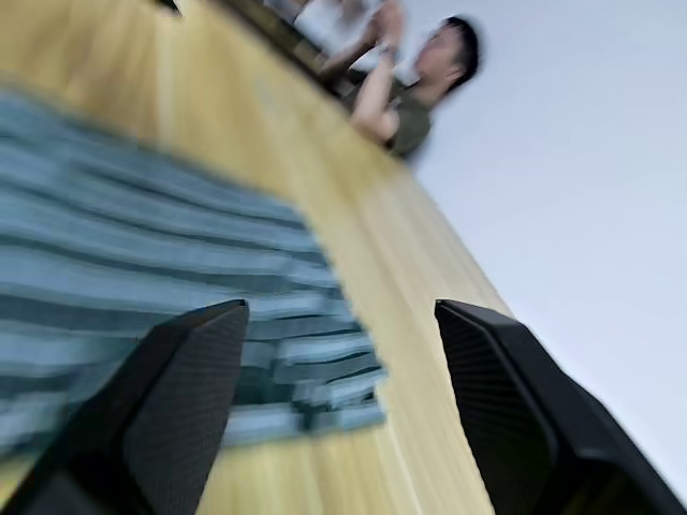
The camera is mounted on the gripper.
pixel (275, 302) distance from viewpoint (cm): 24.1
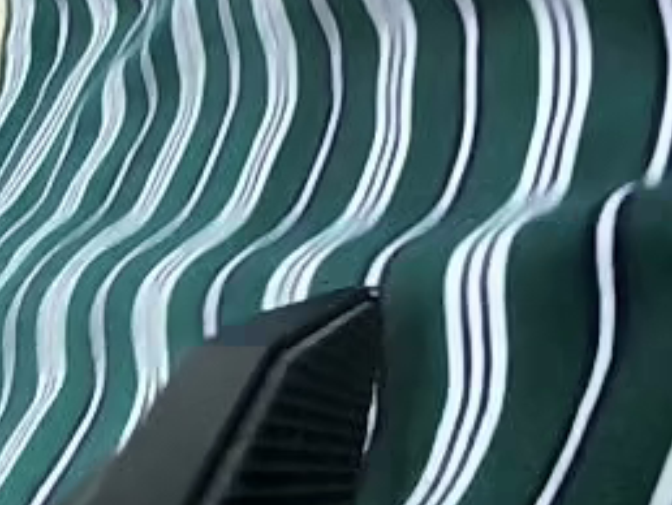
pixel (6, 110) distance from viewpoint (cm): 26.8
